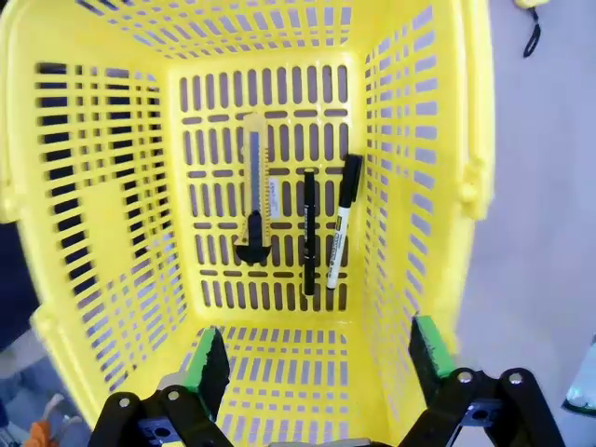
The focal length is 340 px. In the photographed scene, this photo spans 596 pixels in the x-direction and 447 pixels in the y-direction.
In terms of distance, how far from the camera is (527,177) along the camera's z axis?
0.974ft

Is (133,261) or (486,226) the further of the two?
(486,226)

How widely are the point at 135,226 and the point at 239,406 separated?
0.18 m

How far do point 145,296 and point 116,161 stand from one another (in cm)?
12.3

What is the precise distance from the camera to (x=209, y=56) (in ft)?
0.90

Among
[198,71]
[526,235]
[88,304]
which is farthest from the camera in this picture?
[526,235]

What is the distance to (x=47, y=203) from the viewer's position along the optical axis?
0.17m

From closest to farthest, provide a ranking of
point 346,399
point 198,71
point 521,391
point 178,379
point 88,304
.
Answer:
point 521,391
point 178,379
point 88,304
point 346,399
point 198,71

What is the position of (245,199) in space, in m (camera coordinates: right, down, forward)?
(-0.050, -0.026, 0.328)

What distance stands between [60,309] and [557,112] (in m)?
0.49

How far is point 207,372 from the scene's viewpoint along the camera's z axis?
10.9cm

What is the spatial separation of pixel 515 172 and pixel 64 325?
42.4 cm

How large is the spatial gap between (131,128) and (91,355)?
0.618ft

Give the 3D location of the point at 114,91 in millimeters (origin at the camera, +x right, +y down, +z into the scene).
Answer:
(-143, -106, 223)

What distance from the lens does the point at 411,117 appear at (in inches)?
6.86

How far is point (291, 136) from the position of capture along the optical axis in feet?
0.99

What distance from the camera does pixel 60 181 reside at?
0.18 m

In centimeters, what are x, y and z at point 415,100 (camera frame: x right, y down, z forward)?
(6.4, -6.8, 16.4)

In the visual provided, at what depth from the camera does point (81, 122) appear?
19.7 cm

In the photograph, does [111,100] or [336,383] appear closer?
[111,100]

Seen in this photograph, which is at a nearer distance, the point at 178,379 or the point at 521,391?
the point at 521,391

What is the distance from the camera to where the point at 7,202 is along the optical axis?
14.5cm

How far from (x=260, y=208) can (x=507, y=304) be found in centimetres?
31.0
